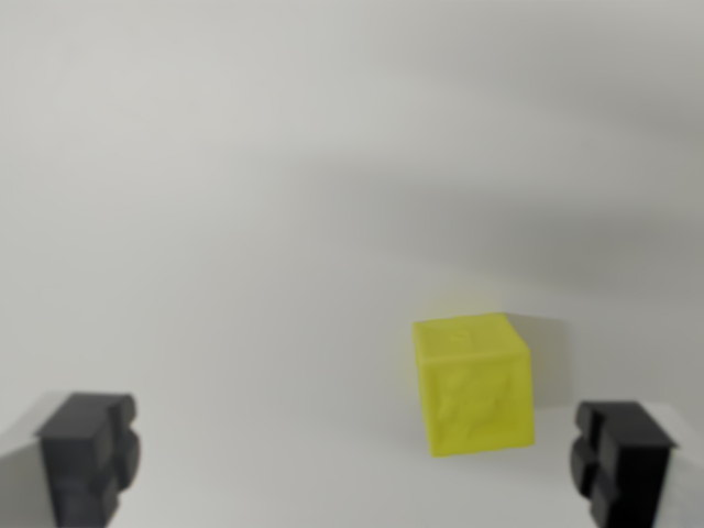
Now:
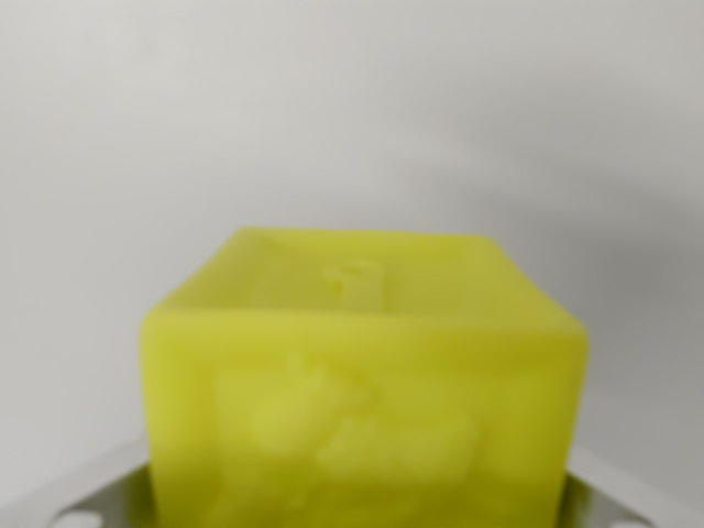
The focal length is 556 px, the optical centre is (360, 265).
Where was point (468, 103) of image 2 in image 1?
[554, 260]
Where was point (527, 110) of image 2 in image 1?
[613, 257]
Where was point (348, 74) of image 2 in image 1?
[437, 252]
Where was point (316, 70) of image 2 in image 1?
[407, 254]
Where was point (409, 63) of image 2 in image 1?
[494, 234]
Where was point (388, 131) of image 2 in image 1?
[482, 295]
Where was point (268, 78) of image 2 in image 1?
[364, 268]
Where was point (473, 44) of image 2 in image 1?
[552, 208]
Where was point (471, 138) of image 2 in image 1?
[562, 289]
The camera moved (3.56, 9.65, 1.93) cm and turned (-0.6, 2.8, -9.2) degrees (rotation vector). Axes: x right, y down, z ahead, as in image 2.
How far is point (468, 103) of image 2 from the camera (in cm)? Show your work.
Same point in image 1: (554, 260)
Lens distortion: small
With the camera's turn undone = (554, 260) rotated by (0.6, -2.8, 9.2) degrees = (523, 283)
Disparity in y = 283 - 103 = 180 px
Pixels from centre = 283 - 265 = 18 px
Depth = (focal length · move down - pixels from centre · move ahead) / disparity = (556 · 9.65 - 18 · 1.93) / 180 = (5365.4 - 34.74) / 180 = 5330.66 / 180 = 29.6 cm
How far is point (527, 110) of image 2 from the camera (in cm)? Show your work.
Same point in image 1: (613, 257)
Lens distortion: small
With the camera's turn undone = (613, 257) rotated by (0.6, -2.8, 9.2) degrees = (580, 289)
Disparity in y = 289 - 110 = 179 px
Pixels from centre = 289 - 265 = 24 px
Depth = (focal length · move down - pixels from centre · move ahead) / disparity = (556 · 9.65 - 24 · 1.93) / 179 = (5365.4 - 46.32) / 179 = 5319.08 / 179 = 29.7 cm
